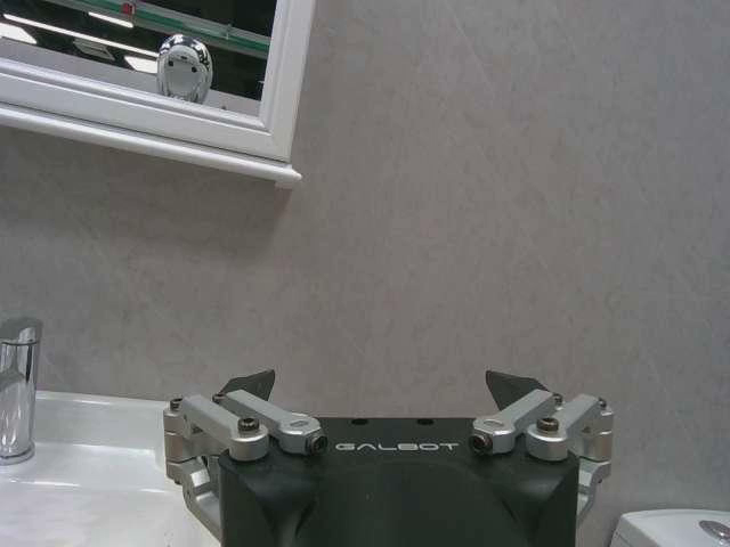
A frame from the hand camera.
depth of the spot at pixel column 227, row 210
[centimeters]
69.3cm

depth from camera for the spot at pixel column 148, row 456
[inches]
25.9in

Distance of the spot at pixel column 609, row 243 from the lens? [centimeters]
86.5cm

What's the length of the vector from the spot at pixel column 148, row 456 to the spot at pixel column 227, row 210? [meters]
0.391m

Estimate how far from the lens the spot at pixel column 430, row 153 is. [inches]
29.9in

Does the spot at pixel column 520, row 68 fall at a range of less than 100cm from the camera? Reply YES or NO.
YES

